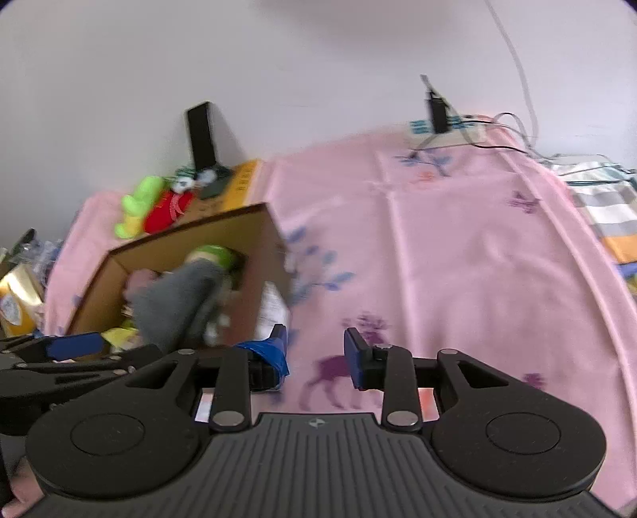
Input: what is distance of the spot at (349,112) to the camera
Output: 602 millimeters
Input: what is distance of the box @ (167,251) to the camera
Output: 411 millimeters
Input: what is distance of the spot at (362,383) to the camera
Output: 104 millimeters
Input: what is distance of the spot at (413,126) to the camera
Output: 554 millimeters
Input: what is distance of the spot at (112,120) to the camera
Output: 579 millimeters
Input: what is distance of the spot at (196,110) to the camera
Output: 579 millimeters
